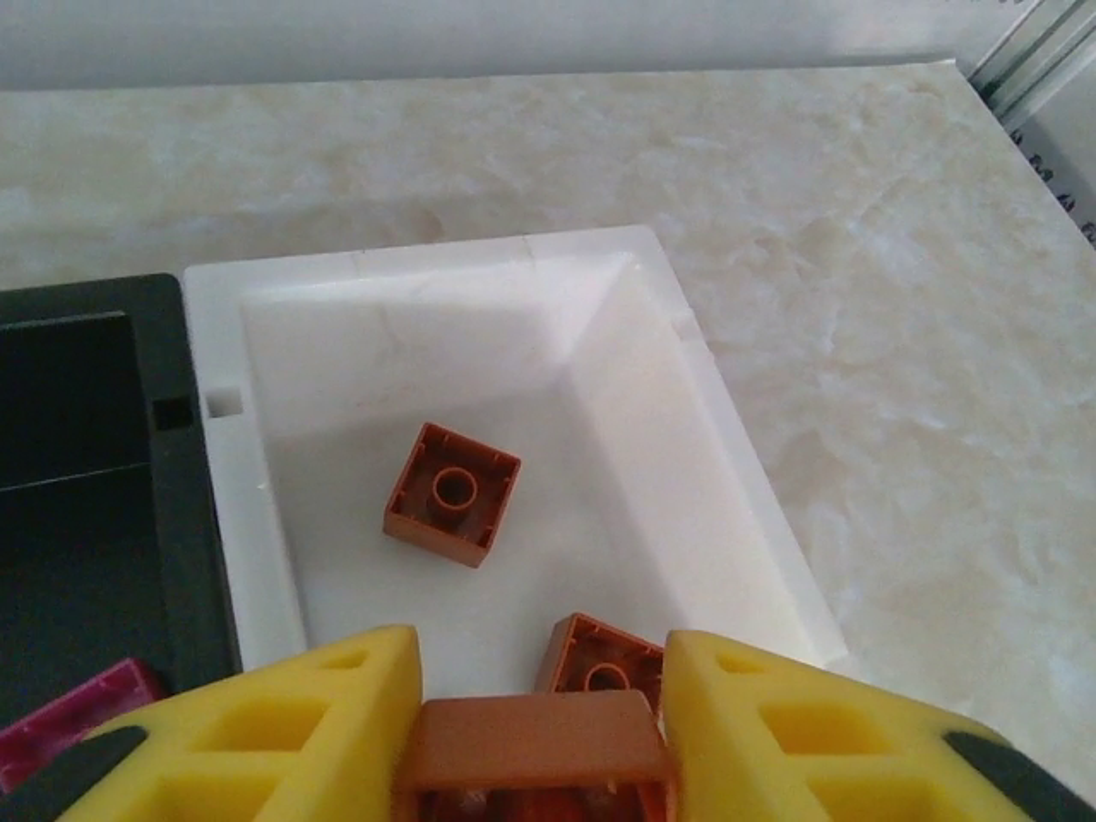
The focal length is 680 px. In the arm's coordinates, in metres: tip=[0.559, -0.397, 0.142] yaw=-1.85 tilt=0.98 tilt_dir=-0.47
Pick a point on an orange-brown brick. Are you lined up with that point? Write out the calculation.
Orange-brown brick: pixel (531, 745)
Going straight down, the gripper lands at: (542, 662)
Gap right in the image ≈ -0.003 m
Gap up in the image ≈ -0.010 m
Image right, in the arm's axes = (cos(yaw), sin(yaw)) = (cos(-1.85), sin(-1.85)) = (-0.276, -0.961)
Image up, in the arm's axes = (-sin(yaw), cos(yaw)) = (0.961, -0.276)
Move = gap right · image right + gap up · image up = -0.003 · (-0.276, -0.961) + (-0.010) · (0.961, -0.276) = (-0.009, 0.006) m
New position = tip + move = (0.559, -0.397) + (-0.009, 0.006) = (0.550, -0.391) m
Distance to move = √((-0.009)² + 0.006²) = 0.011 m
Lined up (within 0.02 m)? 0.011 < 0.02, so yes
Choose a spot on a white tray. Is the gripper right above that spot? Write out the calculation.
White tray: pixel (428, 257)
Going straight down, the gripper lands at: (542, 662)
Gap right in the image ≈ -0.019 m
Gap up in the image ≈ 0.099 m
Image right, in the arm's axes = (cos(yaw), sin(yaw)) = (cos(-1.85), sin(-1.85)) = (-0.276, -0.961)
Image up, in the arm's axes = (-sin(yaw), cos(yaw)) = (0.961, -0.276)
Move = gap right · image right + gap up · image up = -0.019 · (-0.276, -0.961) + 0.099 · (0.961, -0.276) = (0.100, -0.009) m
New position = tip + move = (0.559, -0.397) + (0.100, -0.009) = (0.659, -0.406) m
Distance to move = √(0.100² + (-0.009)²) = 0.100 m
Lined up (within 0.02 m)? 0.100 ≥ 0.02, so no
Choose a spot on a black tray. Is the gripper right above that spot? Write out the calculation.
Black tray: pixel (86, 446)
Going straight down, the gripper lands at: (542, 662)
Gap right in the image ≈ -0.100 m
Gap up in the image ≈ 0.063 m
Image right, in the arm's axes = (cos(yaw), sin(yaw)) = (cos(-1.85), sin(-1.85)) = (-0.276, -0.961)
Image up, in the arm's axes = (-sin(yaw), cos(yaw)) = (0.961, -0.276)
Move = gap right · image right + gap up · image up = -0.100 · (-0.276, -0.961) + 0.063 · (0.961, -0.276) = (0.088, 0.079) m
New position = tip + move = (0.559, -0.397) + (0.088, 0.079) = (0.647, -0.318) m
Distance to move = √(0.088² + 0.079²) = 0.118 m
Lined up (within 0.02 m)? 0.118 ≥ 0.02, so no
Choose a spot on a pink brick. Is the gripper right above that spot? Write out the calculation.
Pink brick: pixel (79, 711)
Going straight down, the gripper lands at: (542, 662)
Gap right in the image ≈ -0.083 m
Gap up in the image ≈ -0.002 m
Image right, in the arm's axes = (cos(yaw), sin(yaw)) = (cos(-1.85), sin(-1.85)) = (-0.276, -0.961)
Image up, in the arm's axes = (-sin(yaw), cos(yaw)) = (0.961, -0.276)
Move = gap right · image right + gap up · image up = -0.083 · (-0.276, -0.961) + (-0.002) · (0.961, -0.276) = (0.021, 0.080) m
New position = tip + move = (0.559, -0.397) + (0.021, 0.080) = (0.580, -0.317) m
Distance to move = √(0.021² + 0.080²) = 0.083 m
Lined up (within 0.02 m)? 0.083 ≥ 0.02, so no
